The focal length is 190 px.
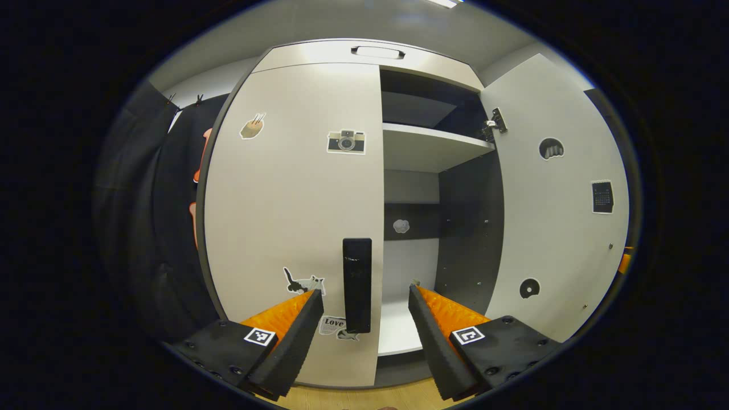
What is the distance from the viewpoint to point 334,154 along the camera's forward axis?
21.3 centimetres

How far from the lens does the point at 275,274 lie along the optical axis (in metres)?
0.196

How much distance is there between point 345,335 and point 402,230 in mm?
381

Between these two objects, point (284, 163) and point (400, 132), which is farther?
point (400, 132)

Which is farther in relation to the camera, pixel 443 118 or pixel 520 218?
pixel 443 118

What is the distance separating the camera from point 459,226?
1.371ft

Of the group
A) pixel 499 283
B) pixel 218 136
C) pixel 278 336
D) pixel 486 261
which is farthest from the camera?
pixel 486 261

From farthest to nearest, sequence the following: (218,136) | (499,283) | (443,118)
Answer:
1. (443,118)
2. (499,283)
3. (218,136)

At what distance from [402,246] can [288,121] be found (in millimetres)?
474

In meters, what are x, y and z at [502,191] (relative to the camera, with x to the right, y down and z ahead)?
(0.252, -0.035, 0.262)

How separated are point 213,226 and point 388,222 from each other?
1.444 feet

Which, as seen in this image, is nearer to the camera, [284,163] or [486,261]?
[284,163]

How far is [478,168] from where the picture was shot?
332 millimetres

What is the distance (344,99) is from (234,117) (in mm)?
177

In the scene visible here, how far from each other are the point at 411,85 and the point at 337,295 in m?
0.446

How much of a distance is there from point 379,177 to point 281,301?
0.225 metres

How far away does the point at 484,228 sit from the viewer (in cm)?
31.8

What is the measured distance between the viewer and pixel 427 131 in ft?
0.873

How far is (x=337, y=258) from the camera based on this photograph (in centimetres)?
20.7

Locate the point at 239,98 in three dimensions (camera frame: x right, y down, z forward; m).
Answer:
(-0.213, -0.212, 0.199)

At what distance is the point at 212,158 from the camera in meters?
0.188

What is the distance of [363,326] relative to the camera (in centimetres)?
17.3

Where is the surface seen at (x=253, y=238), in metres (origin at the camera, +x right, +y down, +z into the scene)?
(-0.138, 0.043, 0.194)
